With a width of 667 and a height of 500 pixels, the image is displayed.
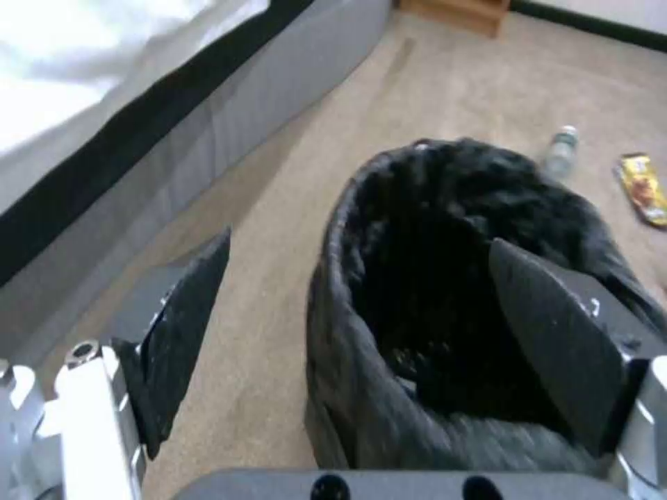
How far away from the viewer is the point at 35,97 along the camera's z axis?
264 millimetres

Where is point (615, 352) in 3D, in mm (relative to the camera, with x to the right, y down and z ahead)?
(67, 18, 79)

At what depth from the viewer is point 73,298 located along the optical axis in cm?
50.1

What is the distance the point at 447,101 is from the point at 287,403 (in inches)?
33.48

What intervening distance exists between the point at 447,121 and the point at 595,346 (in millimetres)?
964

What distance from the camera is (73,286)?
0.493 m

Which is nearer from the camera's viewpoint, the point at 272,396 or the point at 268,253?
the point at 272,396

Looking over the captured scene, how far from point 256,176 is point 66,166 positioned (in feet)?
1.406

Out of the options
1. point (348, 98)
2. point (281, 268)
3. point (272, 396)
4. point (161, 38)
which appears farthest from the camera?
point (348, 98)

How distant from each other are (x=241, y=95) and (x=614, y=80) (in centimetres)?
133.4

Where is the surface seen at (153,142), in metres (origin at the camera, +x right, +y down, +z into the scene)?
(-0.246, -0.109, 0.462)

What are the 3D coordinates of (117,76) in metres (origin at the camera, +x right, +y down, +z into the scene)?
(-0.209, -0.125, 0.324)

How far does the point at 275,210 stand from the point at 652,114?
125.2 cm

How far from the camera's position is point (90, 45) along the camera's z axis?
0.293 metres

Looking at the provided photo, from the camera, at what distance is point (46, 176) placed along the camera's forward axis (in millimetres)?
324

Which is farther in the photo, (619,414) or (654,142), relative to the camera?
(654,142)

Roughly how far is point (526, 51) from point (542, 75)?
6.13 inches

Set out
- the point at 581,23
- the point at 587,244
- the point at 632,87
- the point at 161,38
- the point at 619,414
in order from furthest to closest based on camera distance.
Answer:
1. the point at 581,23
2. the point at 632,87
3. the point at 161,38
4. the point at 587,244
5. the point at 619,414

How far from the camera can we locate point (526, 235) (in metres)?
0.346

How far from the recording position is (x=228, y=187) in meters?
0.726

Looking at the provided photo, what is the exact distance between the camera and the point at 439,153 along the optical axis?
356mm

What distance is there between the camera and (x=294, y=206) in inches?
28.00
